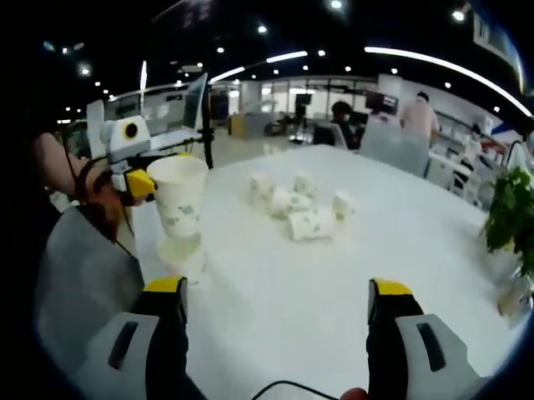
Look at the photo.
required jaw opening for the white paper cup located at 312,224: 0.054 metres
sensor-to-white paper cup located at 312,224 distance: 0.322 metres
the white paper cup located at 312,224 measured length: 0.086 metres
